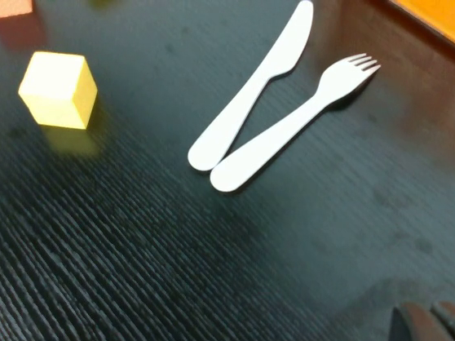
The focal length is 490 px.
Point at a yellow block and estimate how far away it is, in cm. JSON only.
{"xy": [58, 90], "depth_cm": 32.2}
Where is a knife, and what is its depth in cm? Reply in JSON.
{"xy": [209, 150], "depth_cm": 34.2}
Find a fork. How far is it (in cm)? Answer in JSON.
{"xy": [344, 75], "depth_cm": 36.6}
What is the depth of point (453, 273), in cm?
30.7
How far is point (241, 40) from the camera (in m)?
0.386
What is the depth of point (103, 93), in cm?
36.5
